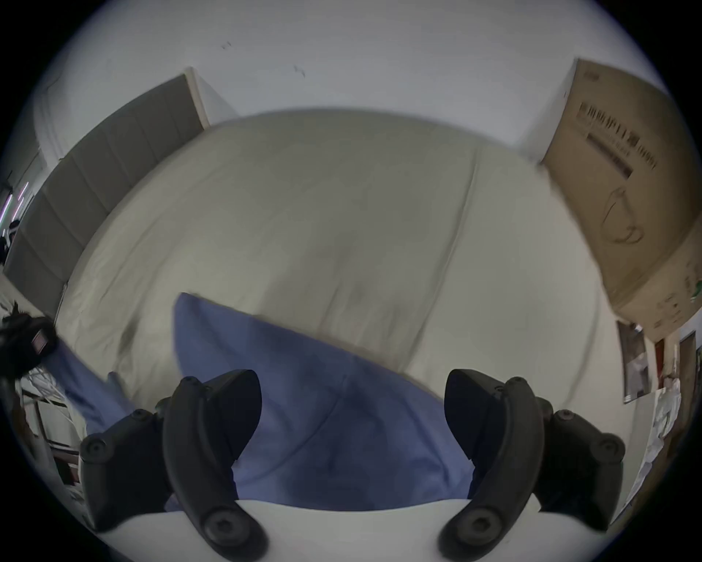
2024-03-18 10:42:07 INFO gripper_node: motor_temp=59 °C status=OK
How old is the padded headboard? I can't tell the headboard's age from a photo.
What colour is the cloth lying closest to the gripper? Blue
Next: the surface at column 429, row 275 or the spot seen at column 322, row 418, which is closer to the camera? spot seen at column 322, row 418
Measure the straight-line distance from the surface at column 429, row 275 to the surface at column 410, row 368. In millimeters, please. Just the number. 98
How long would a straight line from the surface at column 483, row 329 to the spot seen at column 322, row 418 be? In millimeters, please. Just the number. 168
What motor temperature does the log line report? The log line reports a motor temperature of 59 °C.
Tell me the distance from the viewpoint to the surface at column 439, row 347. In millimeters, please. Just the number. 169
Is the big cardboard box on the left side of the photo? No, the big cardboard box is on the right side.
